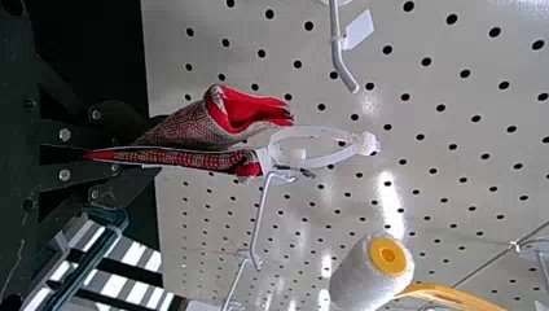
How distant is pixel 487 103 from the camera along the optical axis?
0.690 feet

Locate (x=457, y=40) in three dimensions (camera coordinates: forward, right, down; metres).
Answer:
(0.189, 0.124, -0.077)

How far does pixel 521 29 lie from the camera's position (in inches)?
7.02

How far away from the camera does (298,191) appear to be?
0.305 meters

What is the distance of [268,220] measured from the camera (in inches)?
13.67

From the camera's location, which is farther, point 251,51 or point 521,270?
point 521,270

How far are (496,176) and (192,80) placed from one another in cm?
28.4

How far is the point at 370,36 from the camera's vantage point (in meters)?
0.197

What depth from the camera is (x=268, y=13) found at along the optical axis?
0.203 meters

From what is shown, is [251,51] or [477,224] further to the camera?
[477,224]

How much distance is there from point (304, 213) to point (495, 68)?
219 mm

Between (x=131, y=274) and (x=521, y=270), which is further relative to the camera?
(x=131, y=274)

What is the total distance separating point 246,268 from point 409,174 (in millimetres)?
287

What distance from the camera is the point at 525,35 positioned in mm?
180

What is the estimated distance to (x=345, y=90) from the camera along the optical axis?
0.225 m

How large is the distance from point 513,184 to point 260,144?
0.232m

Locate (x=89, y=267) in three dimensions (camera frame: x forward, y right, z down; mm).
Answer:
(262, -174, 107)

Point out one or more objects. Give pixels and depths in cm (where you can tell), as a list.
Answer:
- gloves (194, 139)
- tagged hook (337, 49): 12.3 cm
